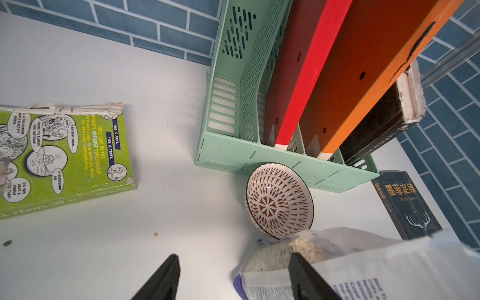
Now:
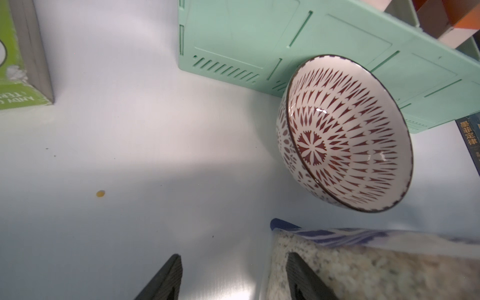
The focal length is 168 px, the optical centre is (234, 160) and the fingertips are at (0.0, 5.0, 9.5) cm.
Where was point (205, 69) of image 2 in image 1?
[209, 165]
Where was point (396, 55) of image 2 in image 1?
[300, 162]
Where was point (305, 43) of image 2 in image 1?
[256, 158]
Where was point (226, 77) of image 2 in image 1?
[220, 168]
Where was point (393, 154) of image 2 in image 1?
[306, 210]
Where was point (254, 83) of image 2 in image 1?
[235, 171]
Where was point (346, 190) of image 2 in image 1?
[284, 231]
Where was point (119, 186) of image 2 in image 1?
[165, 230]
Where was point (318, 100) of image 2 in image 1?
[269, 180]
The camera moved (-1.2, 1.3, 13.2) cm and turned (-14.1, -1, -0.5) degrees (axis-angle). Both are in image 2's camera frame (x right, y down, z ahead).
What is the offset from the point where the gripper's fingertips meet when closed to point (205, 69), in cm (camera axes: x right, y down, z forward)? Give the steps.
Same point in image 1: (209, 165)
Lens distortion: small, but non-square pixels can throw off triangulation
Depth by eye ≈ 14.7 cm
Right of the camera ≈ -2.6 cm
Down from the camera ≈ -7.5 cm
From the fingertips = (right, down, depth) - fingertips = (-2.6, -7.5, 14.7) - (0.0, 5.0, 9.5) = (-2.6, -12.5, 5.2) cm
Between the fingers? no
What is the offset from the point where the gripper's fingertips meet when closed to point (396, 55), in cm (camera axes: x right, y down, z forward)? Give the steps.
Same point in image 1: (300, 162)
Lens distortion: small
Without the rotation = (300, 162) rotated by (14.1, 1, 0.5) degrees = (305, 120)
Parallax in x = 305 - 396 = -91 px
Pixels from centre = 305 - 234 = 71 px
Depth = (focal length * move right - pixels from centre * move ahead) / parallax = (168 * (-1.2) - 71 * 13.2) / (-91) = (-201.6 - 937.2) / (-91) = -1138.8 / (-91) = 12.5 cm
Right of the camera ≈ 12.0 cm
Down from the camera ≈ -7.4 cm
From the fingertips = (right, down, depth) - fingertips = (12.0, -7.4, 12.5) - (0.0, 5.0, 9.5) = (12.0, -12.4, 3.0) cm
Between the fingers? no
